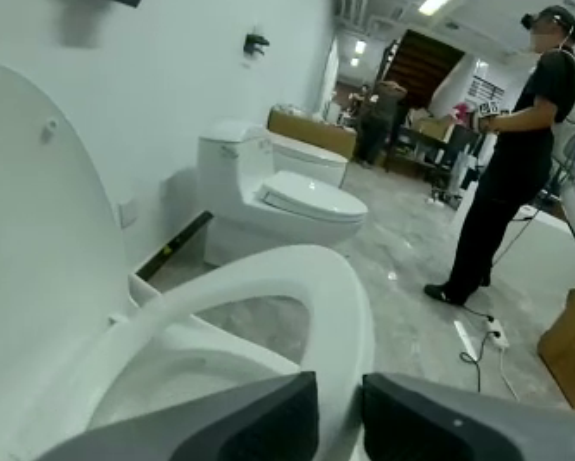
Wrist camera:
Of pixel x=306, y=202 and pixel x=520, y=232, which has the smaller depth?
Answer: pixel x=306, y=202
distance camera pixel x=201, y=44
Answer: roughly 3 ft
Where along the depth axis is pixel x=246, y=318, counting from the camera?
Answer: roughly 3 ft
